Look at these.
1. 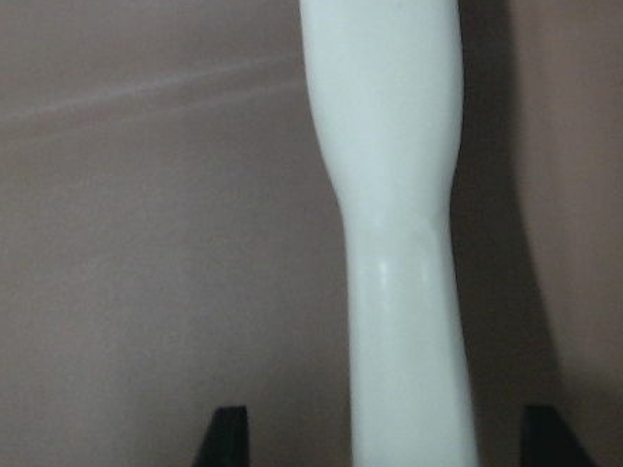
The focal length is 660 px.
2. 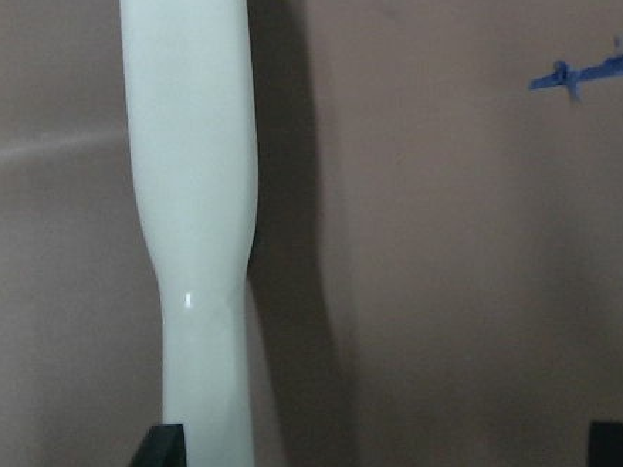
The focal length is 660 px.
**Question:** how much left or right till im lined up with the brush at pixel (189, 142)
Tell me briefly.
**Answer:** It's 59 mm left.

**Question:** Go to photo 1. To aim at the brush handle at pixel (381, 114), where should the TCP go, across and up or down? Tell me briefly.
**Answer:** About 3 mm left and 78 mm up.

